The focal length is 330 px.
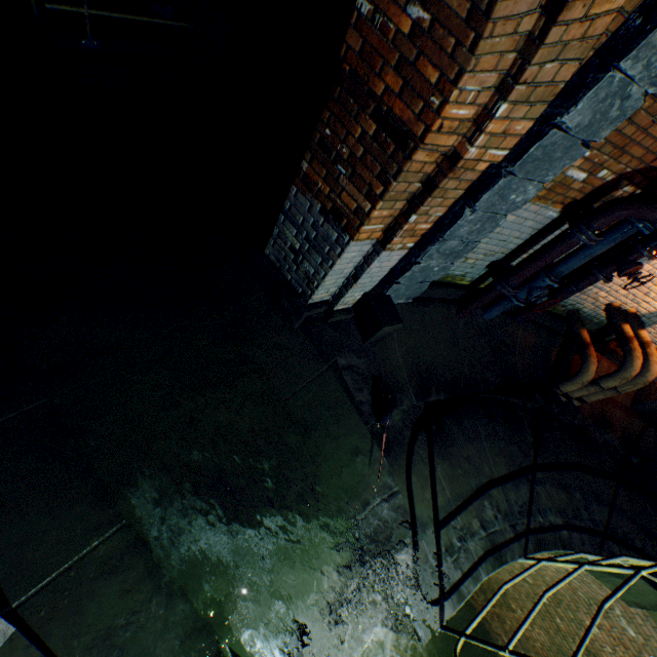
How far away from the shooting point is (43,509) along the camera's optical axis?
244 cm

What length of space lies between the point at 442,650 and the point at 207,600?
36.1 ft

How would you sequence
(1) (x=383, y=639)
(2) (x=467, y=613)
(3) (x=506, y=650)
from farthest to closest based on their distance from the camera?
(1) (x=383, y=639), (2) (x=467, y=613), (3) (x=506, y=650)

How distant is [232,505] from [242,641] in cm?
100

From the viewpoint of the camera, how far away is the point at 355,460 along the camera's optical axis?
367cm

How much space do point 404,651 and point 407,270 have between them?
13.9 m

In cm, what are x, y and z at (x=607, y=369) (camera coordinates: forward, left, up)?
(611, -519, -75)

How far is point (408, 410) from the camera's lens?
4230 mm

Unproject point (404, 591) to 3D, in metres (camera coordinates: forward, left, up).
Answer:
(3.26, -0.76, -2.61)

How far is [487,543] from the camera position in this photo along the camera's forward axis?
3.82 m

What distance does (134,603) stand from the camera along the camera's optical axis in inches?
95.3

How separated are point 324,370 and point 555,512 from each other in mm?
3775

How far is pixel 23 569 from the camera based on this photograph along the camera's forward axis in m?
2.24

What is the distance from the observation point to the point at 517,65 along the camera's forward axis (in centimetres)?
184

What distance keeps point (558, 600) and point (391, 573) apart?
5.98m

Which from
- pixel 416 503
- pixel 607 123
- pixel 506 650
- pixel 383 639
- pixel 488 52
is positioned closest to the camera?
pixel 488 52

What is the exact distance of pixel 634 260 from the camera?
4.09 metres

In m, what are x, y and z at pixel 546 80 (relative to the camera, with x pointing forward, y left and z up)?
(1.92, -1.28, 1.45)

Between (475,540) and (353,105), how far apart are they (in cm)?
456

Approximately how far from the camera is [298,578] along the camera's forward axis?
3.08m

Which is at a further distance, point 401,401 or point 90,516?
point 401,401

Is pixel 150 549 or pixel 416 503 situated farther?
pixel 416 503

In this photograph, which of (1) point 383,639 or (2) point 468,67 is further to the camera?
(1) point 383,639
